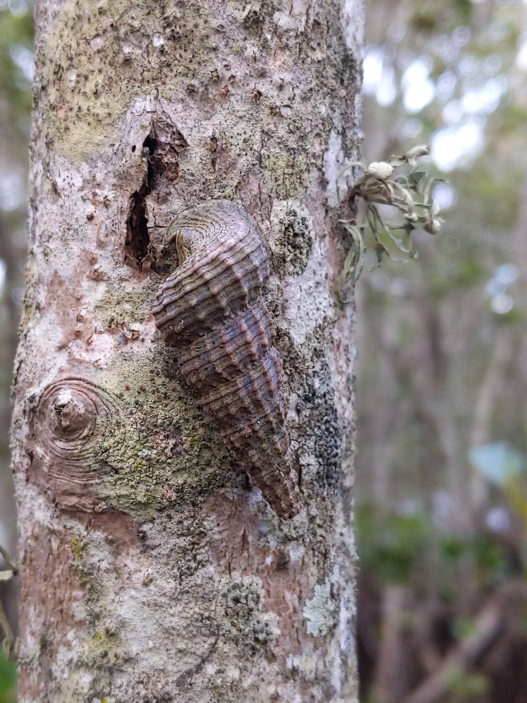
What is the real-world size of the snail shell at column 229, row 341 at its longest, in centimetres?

5.0

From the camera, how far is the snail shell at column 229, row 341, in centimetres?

14.3

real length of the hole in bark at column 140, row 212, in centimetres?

2.2

